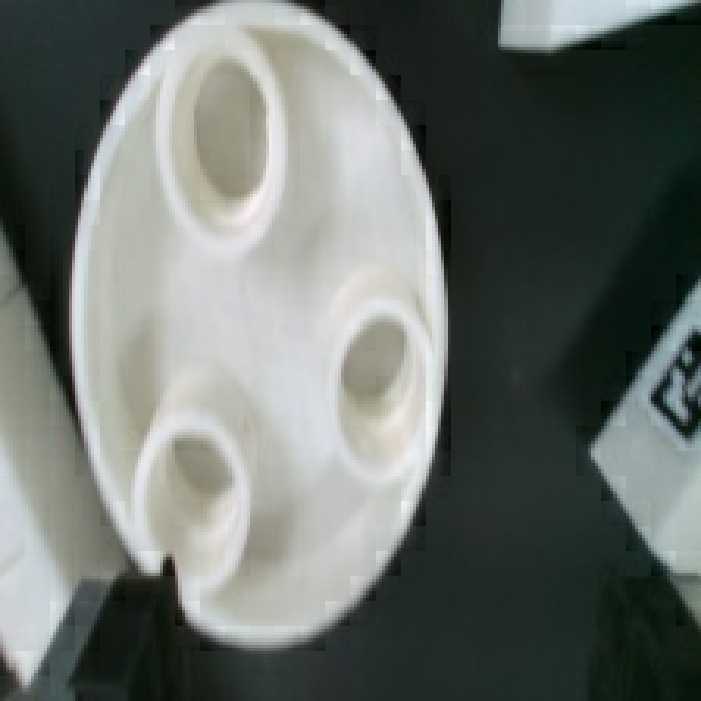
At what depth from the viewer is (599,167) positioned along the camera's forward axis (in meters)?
0.166

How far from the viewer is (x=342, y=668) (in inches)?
7.57

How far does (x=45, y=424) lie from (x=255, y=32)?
0.308 ft

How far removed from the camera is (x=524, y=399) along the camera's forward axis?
17.9cm

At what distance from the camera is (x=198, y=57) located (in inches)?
4.90

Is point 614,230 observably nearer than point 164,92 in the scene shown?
No

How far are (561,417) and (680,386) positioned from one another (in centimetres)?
3.7

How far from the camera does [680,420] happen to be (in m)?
0.159

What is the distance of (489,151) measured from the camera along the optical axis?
16.2 centimetres

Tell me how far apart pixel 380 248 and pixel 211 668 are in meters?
0.111

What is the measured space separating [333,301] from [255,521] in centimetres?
4.9

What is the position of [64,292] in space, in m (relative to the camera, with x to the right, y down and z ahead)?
(-0.093, -0.009, 0.158)

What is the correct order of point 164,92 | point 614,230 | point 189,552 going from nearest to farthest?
point 164,92, point 189,552, point 614,230

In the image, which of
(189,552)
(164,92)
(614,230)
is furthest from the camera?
(614,230)

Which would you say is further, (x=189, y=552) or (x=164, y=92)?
(x=189, y=552)

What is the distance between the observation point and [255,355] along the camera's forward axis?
156mm

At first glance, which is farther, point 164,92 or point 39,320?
point 39,320

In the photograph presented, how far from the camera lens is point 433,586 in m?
0.189

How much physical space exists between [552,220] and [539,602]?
0.085 meters

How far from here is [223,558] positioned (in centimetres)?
14.4

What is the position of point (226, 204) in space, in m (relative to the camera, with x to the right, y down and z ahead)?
(-0.038, -0.023, 0.145)

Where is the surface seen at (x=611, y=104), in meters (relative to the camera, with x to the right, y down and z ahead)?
(0.084, -0.044, 0.162)

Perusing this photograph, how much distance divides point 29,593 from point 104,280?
0.182ft
